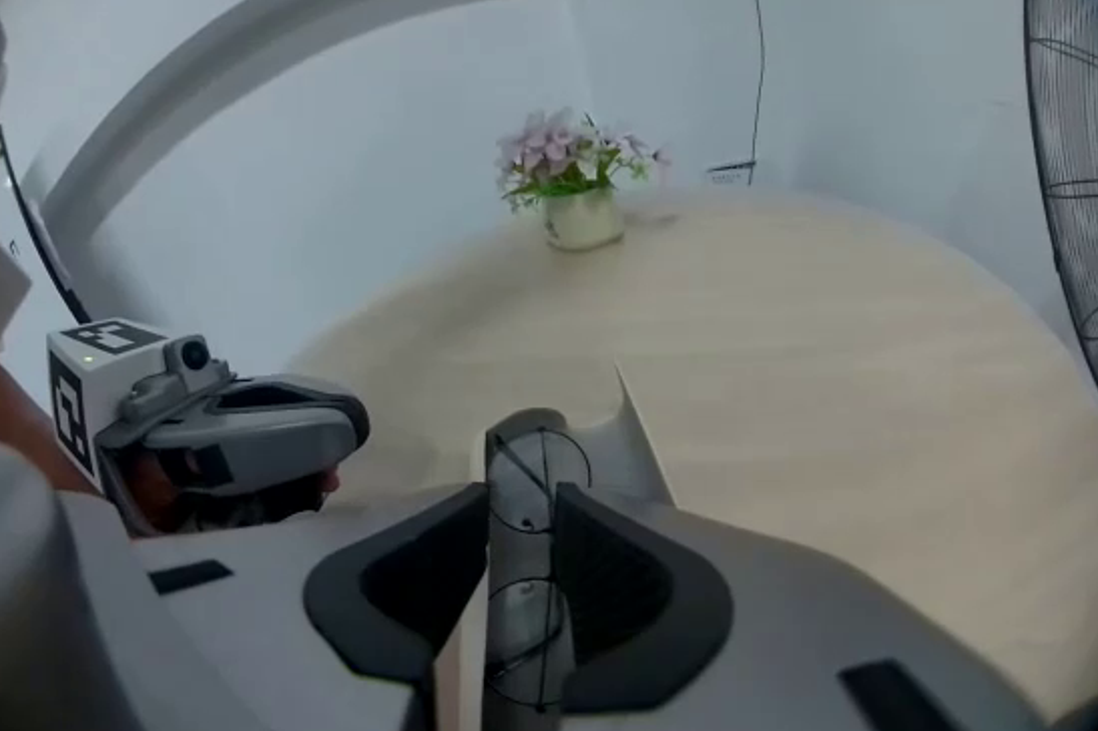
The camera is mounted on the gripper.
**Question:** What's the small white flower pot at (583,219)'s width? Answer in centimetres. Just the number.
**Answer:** 7.1

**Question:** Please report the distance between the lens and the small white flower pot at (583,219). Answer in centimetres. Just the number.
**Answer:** 39.4

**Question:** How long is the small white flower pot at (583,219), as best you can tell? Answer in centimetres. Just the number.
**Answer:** 10.4

